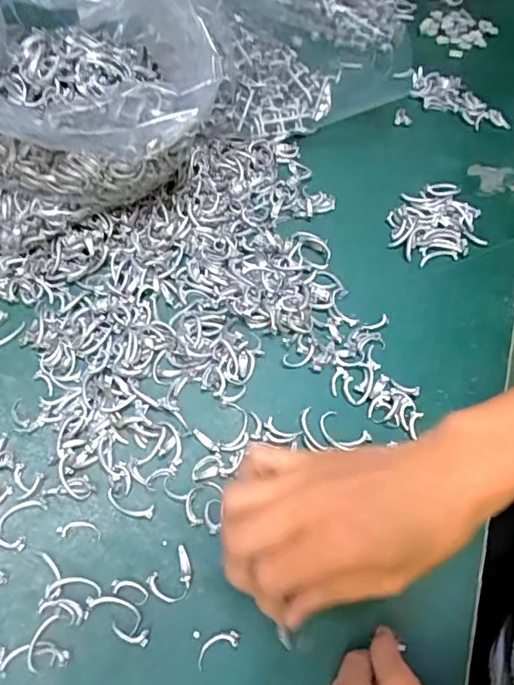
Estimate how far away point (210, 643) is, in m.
0.285
